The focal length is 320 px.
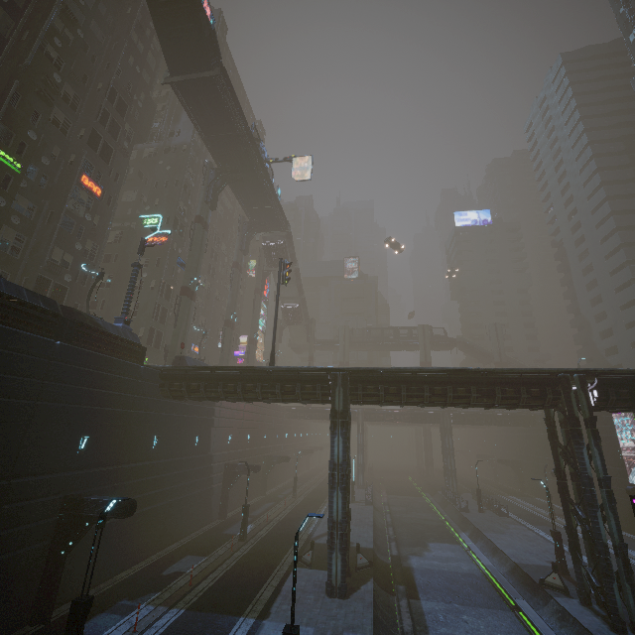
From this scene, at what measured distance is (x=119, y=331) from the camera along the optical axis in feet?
65.3

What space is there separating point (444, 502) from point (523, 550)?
20172mm

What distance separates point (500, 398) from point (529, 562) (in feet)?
47.6

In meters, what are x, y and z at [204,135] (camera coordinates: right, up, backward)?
(-12.28, 19.86, -34.62)

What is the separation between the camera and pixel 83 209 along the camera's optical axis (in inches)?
1081

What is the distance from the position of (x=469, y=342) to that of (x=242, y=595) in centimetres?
6149

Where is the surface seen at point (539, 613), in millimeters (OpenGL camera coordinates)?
(12506, -16703, -17906)

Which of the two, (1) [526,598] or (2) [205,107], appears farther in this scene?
(2) [205,107]

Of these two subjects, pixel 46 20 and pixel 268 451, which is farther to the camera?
pixel 268 451

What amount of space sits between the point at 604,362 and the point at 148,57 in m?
81.0

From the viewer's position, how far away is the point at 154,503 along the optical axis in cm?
2159

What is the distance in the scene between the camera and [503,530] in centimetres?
3056

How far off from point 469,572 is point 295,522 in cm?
1511

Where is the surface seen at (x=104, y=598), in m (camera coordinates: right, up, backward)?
(-10.70, -14.14, -15.96)

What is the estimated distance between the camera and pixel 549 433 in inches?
789

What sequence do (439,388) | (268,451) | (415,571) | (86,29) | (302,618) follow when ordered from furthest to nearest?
(268,451), (86,29), (415,571), (439,388), (302,618)

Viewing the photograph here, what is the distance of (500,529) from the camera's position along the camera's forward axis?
3086 cm

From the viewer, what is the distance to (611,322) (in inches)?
2039

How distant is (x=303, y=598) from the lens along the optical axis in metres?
16.7

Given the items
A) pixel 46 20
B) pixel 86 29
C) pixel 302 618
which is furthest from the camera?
pixel 86 29

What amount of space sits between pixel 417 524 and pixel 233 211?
190 feet

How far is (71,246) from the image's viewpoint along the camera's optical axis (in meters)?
26.7

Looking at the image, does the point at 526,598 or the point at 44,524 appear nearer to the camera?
the point at 44,524
